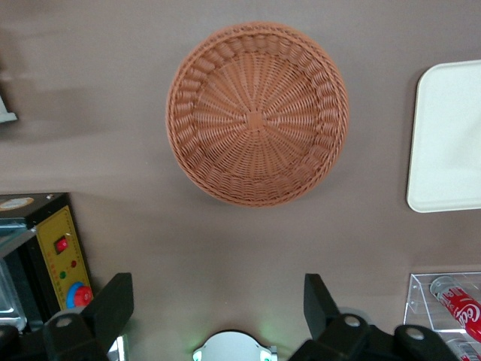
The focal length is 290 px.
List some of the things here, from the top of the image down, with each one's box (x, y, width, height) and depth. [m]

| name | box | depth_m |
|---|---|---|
| round wicker basket | [166, 22, 183, 185] | 0.505 |
| white rectangular tray | [407, 60, 74, 153] | 0.540 |
| white rectangular tray | [0, 97, 17, 26] | 0.518 |
| black and yellow machine | [0, 193, 92, 139] | 0.513 |
| clear plastic bin | [404, 272, 77, 81] | 0.643 |
| red soda bottle | [430, 276, 51, 66] | 0.588 |

